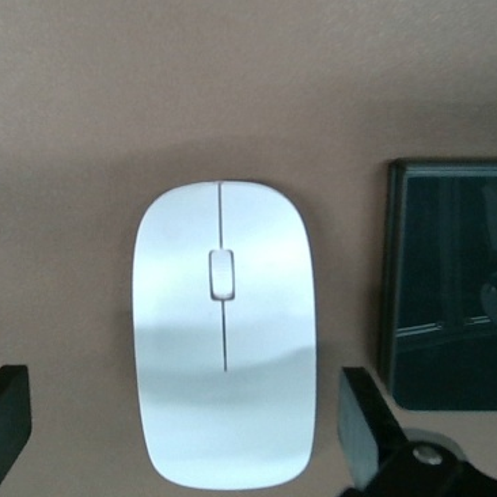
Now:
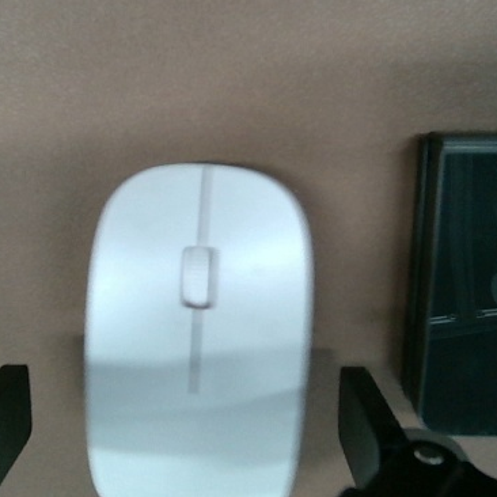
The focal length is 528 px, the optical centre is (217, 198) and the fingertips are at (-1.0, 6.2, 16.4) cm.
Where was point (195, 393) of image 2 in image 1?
[224, 372]
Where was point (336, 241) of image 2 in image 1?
[322, 247]
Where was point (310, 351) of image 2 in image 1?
[316, 338]
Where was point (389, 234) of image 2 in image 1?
[364, 243]
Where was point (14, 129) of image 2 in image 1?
[50, 156]
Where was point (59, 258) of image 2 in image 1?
[94, 263]
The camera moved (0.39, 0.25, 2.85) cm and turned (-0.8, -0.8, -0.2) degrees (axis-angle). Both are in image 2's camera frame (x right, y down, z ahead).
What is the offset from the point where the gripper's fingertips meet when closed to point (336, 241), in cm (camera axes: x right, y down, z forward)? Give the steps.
In image 1: (322, 247)
Lens distortion: small
Without the rotation = (322, 247) rotated by (0.8, 0.8, 0.2) degrees = (329, 240)
Parallax in x = 329 - 336 = -7 px, too small to triangulate
Estimated depth ≈ 14.7 cm
Right of the camera = (x - centre x) * depth / focal length = (336 - 217) * 14.7 / 528 = 3.3 cm
Down from the camera = (y - centre y) * depth / focal length = (241 - 198) * 14.7 / 528 = 1.2 cm
Offset = (right, down, depth) - fingertips = (3.3, 1.2, 14.7) - (-1.0, 6.2, 16.4) = (4.3, -5.0, -1.7) cm
Is that point where the fingertips would close? no
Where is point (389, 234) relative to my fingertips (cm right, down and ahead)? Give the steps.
In image 1: (364, 243)
Lens distortion: small
Without the rotation = (364, 243) rotated by (0.8, 0.8, 0.2) degrees = (372, 236)
Parallax in x = 372 - 389 = -17 px
Pixels from centre = 372 - 217 = 155 px
Depth = (focal length * move right - pixels from centre * move ahead) / parallax = (528 * 0.39 - 155 * 2.85) / (-17) = (205.92 - 441.75) / (-17) = -235.83 / (-17) = 13.9 cm
Right of the camera = (x - centre x) * depth / focal length = (389 - 217) * 13.9 / 528 = 4.5 cm
Down from the camera = (y - centre y) * depth / focal length = (234 - 198) * 13.9 / 528 = 0.9 cm
Offset = (right, down, depth) - fingertips = (4.5, 0.9, 13.9) - (-1.0, 6.2, 16.4) = (5.5, -5.3, -2.5) cm
Is that point where the fingertips would close? no
